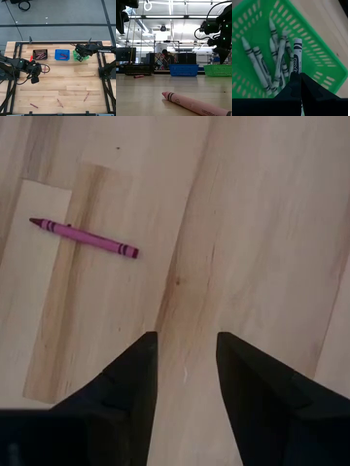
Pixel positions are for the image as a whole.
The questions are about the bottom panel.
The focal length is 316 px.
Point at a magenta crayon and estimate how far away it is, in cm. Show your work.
Pixel: (84, 238)
Endpoints: (29, 219), (137, 254)
Apparent size = sqrt((137 - 29)**2 + (254 - 219)**2) = 114 px
Actual size ~ 9.2 cm
Depth = focal length * actual size / apparent size = 316 * 9.2 / 114 = 25.5 cm
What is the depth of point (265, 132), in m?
0.252
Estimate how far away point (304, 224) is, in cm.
25.5
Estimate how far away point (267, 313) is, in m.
0.258
